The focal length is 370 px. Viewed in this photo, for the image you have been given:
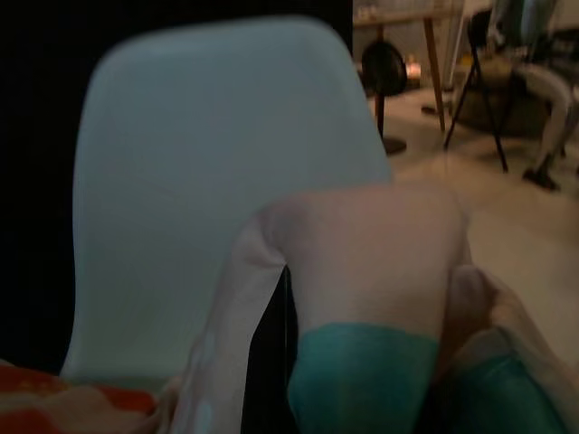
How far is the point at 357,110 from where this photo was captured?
262 mm

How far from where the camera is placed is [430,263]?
68 mm

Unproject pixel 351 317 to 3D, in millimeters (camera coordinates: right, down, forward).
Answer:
(10, 18, 61)

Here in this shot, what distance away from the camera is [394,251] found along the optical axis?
68 mm

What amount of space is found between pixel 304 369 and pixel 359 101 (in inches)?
9.06

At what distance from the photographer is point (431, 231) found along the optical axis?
0.072 meters

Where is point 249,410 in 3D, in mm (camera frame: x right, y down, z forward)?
(-7, 34, 62)

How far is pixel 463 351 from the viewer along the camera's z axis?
0.230 ft

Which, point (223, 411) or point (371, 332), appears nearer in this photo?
point (371, 332)

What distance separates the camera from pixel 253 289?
11.1cm

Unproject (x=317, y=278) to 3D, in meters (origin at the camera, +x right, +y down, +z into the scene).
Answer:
(0.005, 0.013, 0.068)

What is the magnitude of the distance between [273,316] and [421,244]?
0.032 meters

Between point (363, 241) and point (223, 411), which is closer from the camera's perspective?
point (363, 241)

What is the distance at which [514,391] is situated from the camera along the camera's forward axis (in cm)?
6.4

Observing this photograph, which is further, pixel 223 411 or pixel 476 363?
pixel 223 411

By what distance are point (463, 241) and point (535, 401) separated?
3.1cm

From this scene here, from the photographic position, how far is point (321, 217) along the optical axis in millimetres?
77

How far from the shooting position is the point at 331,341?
2.36 inches

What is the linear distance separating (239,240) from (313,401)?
0.243 feet
